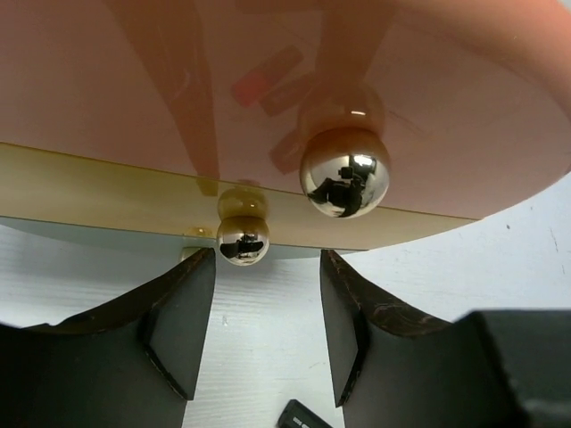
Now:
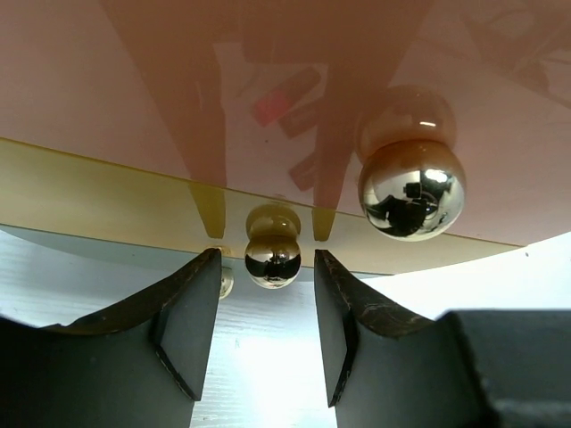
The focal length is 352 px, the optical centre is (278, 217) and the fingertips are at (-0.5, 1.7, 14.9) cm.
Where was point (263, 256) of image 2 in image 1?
[234, 236]
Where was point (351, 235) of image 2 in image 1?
[312, 214]
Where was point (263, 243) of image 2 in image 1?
[234, 224]
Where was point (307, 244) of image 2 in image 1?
[275, 224]
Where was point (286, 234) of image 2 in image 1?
[255, 215]
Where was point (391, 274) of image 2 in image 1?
[365, 249]
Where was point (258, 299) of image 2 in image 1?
[242, 277]
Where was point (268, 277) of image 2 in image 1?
[239, 255]
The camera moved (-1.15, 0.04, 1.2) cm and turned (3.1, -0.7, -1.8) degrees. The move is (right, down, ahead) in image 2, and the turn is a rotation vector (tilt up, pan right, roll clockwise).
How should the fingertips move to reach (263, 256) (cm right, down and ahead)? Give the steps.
In image 1: (234, 236)
Lens distortion: small
Corrected for the turn = (234, 236) rotated by (-3.1, 0.7, 1.8) degrees = (237, 254)
Shift in x = 237 - 263 = -26 px
Pixels from centre = 237 - 278 = -41 px
Depth = (focal length * move right - pixels from centre * move ahead) / shift = (352 * (-1.15) - (-41) * 1.2) / (-26) = (-404.8 - (-49.2)) / (-26) = -355.6 / (-26) = 13.7 cm
Right of the camera = (x - centre x) * depth / focal length = (263 - 278) * 13.7 / 352 = -0.6 cm
Down from the camera = (y - centre y) * depth / focal length = (256 - 217) * 13.7 / 352 = 1.5 cm
From the fingertips = (right, down, depth) - fingertips = (-0.6, 1.5, 13.7) - (-0.5, 1.7, 14.9) = (-0.1, -0.2, -1.2) cm
Would closing now pinch that exact spot? maybe
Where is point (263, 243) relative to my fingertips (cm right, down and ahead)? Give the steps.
In image 1: (234, 224)
Lens distortion: small
Corrected for the turn = (234, 224) rotated by (-3.1, 0.7, 1.8) degrees = (238, 242)
Shift in x = 238 - 263 = -25 px
Pixels from centre = 238 - 278 = -40 px
Depth = (focal length * move right - pixels from centre * move ahead) / shift = (352 * (-1.15) - (-40) * 1.2) / (-25) = (-404.8 - (-48)) / (-25) = -356.8 / (-25) = 14.3 cm
Right of the camera = (x - centre x) * depth / focal length = (263 - 278) * 14.3 / 352 = -0.6 cm
Down from the camera = (y - centre y) * depth / focal length = (243 - 217) * 14.3 / 352 = 1.1 cm
From the fingertips = (right, down, depth) - fingertips = (-0.6, 1.1, 14.3) - (-0.5, 1.7, 14.9) = (-0.1, -0.6, -0.6) cm
Would closing now pinch that exact spot? yes
